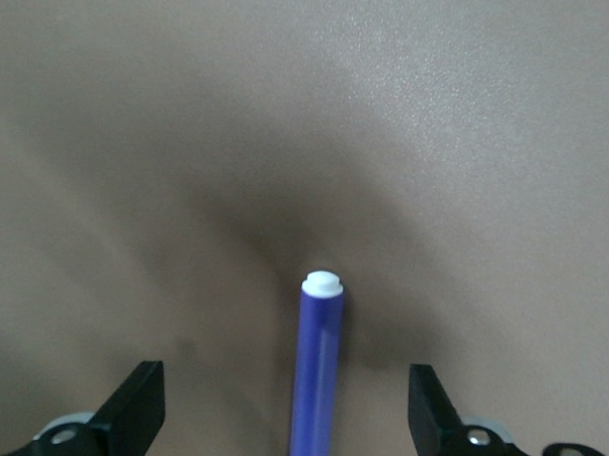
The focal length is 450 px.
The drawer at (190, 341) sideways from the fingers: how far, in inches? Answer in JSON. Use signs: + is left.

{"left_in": null}

